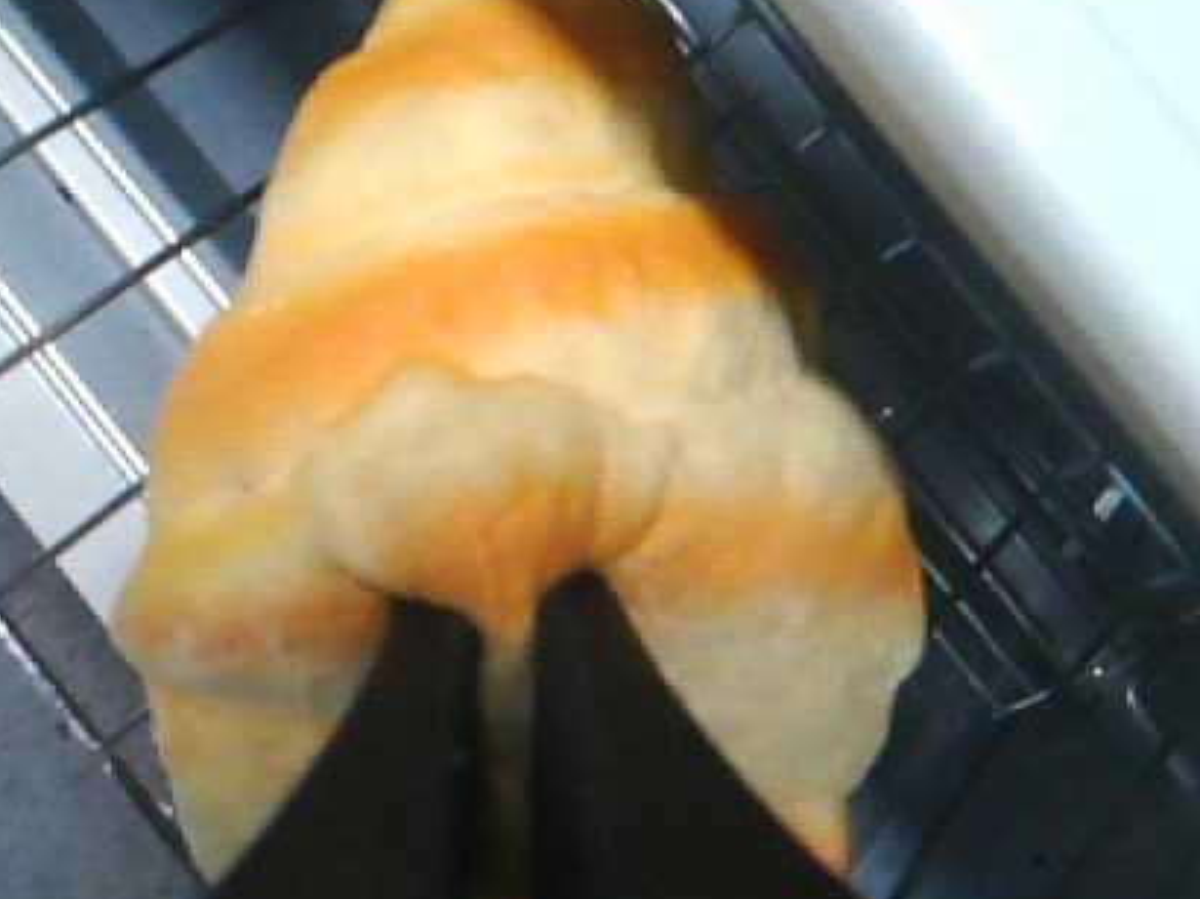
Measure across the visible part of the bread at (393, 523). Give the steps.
Actual size ≈ 6.8 cm
Endpoints: (136, 661), (813, 300)
Size in pixels = √((813 − 136)² + (661 − 300)²) = 767 px
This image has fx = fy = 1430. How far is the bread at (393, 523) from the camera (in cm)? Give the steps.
Depth = focal length × actual size / size in pixels = 1430 × 6.8 / 767 = 12.7 cm
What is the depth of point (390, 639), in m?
0.103
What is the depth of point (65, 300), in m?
0.232
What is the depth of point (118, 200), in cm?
23.7
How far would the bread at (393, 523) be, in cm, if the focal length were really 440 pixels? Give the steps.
Depth = focal length × actual size / size in pixels = 440 × 6.8 / 767 = 3.9 cm
